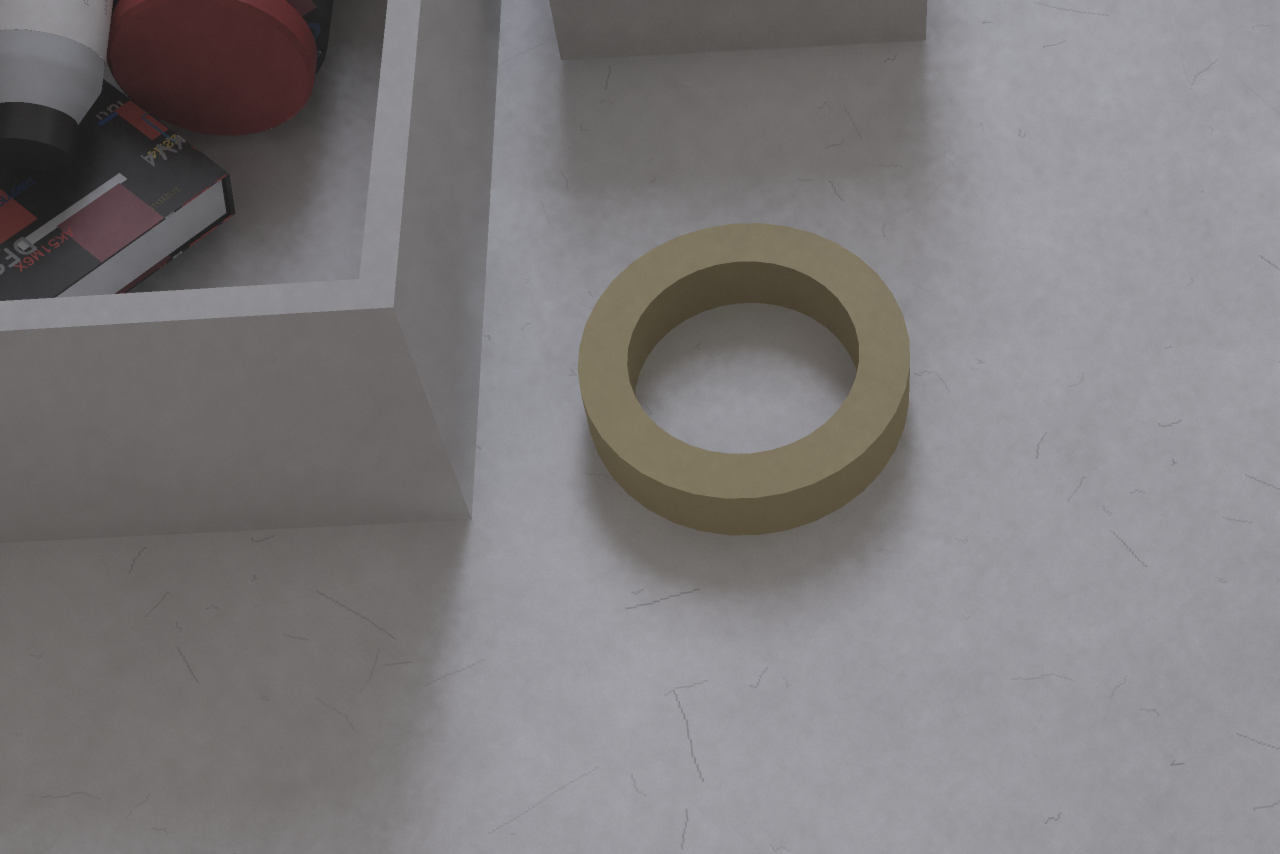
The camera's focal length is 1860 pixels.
Q: What's the camera's distance to the spot at (1177, 190)?
A: The depth is 0.655 meters.
Q: In the actual world, the spot at (23, 211) is how far from the spot at (1177, 190)?
A: They're about 0.403 meters apart.
Q: Guess how far the spot at (323, 421) is from the lens.
A: Roughly 0.563 meters.
Q: i need the depth for the spot at (127, 157)
A: The spot at (127, 157) sits about 0.663 meters away.
Q: Work out how far the spot at (127, 157) is from the spot at (190, 708).
A: Roughly 0.204 meters.
Q: How long would a straight line from the spot at (140, 439) to the spot at (323, 421) be?
A: Straight line: 0.059 meters.
Q: Could you estimate how far the spot at (190, 708) is from the camera?
A: The spot at (190, 708) sits about 0.588 meters away.
Q: Taking 1 meter as the threshold, is the spot at (761, 584) beyond it from the camera?
A: no
